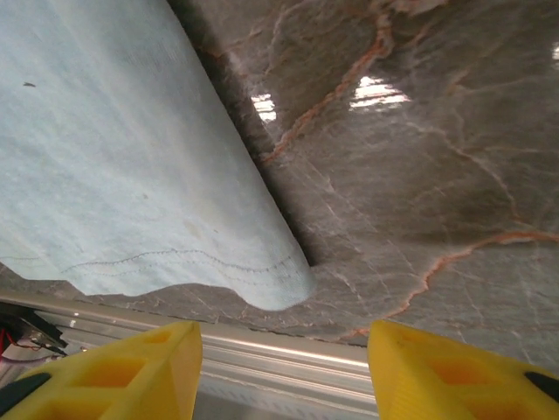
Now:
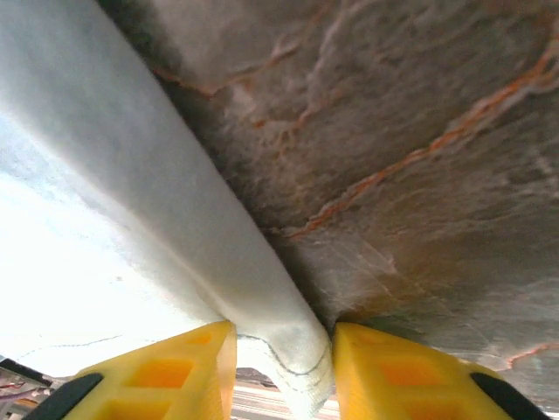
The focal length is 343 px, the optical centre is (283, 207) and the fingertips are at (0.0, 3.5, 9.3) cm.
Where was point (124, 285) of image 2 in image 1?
[149, 203]
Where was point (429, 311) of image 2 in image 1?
[360, 228]
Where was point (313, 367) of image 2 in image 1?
[277, 262]
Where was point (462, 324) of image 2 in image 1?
[385, 240]
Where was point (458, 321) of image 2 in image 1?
[382, 238]
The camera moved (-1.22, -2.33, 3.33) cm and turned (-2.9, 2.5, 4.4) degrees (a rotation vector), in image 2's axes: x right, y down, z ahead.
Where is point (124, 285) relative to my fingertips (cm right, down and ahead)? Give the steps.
Match in image 1: (149, 203)
Lens distortion: small
With the camera's turn undone = (149, 203) rotated by (2.9, -2.5, -4.4) degrees = (131, 196)
Disparity in y = 196 - 285 = -89 px
Pixels from centre = 196 - 207 = -11 px
Depth = (focal length · move down - pixels from centre · move ahead) / disparity = (343 · (-2.33) - (-11) · 3.33) / (-89) = (-799.19 - (-36.63)) / (-89) = -762.56 / (-89) = 8.6 cm
Right of the camera = (x - centre x) · depth / focal length = (124 - 283) · 8.6 / 343 = -4.0 cm
Down from the camera = (y - centre y) · depth / focal length = (285 - 207) · 8.6 / 343 = 2.0 cm
Offset = (right, down, depth) - fingertips = (-4.0, 2.0, 8.6) - (0.0, 3.5, 9.3) = (-4.0, -1.5, -0.7) cm
Is that point where the fingertips would close? maybe
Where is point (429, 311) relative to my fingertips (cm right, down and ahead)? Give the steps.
Match in image 1: (360, 228)
Lens distortion: small
With the camera's turn undone = (360, 228) rotated by (2.9, -2.5, -4.4) degrees = (345, 205)
Disparity in y = 205 - 311 = -106 px
Pixels from centre = 205 - 207 = -2 px
Depth = (focal length · move down - pixels from centre · move ahead) / disparity = (343 · (-2.33) - (-2) · 3.33) / (-106) = (-799.19 - (-6.66)) / (-106) = -792.53 / (-106) = 7.5 cm
Right of the camera = (x - centre x) · depth / focal length = (429 - 283) · 7.5 / 343 = 3.2 cm
Down from the camera = (y - centre y) · depth / focal length = (311 - 207) · 7.5 / 343 = 2.3 cm
Offset = (right, down, depth) - fingertips = (3.2, 2.3, 7.5) - (0.0, 3.5, 9.3) = (3.2, -1.2, -1.8) cm
Is that point where the fingertips would close? no
